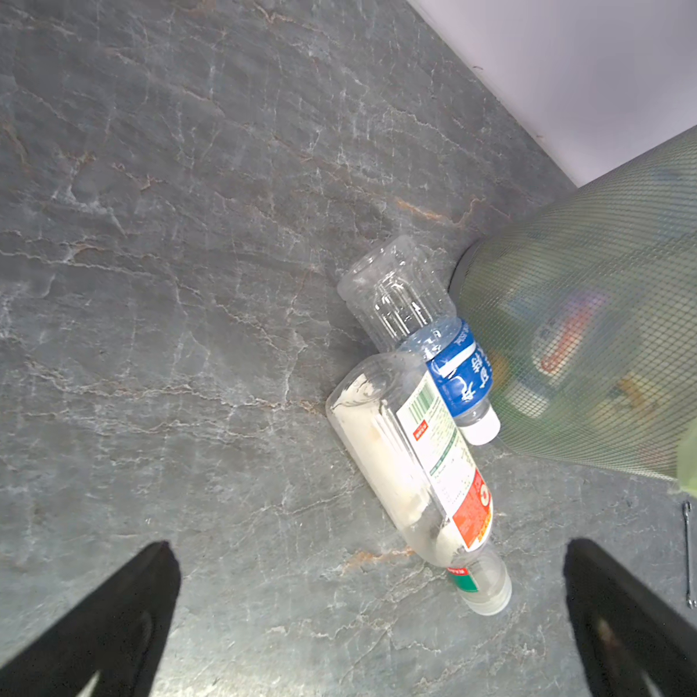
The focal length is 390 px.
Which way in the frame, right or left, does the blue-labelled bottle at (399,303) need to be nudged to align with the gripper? Left
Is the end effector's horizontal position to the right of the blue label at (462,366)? No
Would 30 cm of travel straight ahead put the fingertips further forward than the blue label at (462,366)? Yes
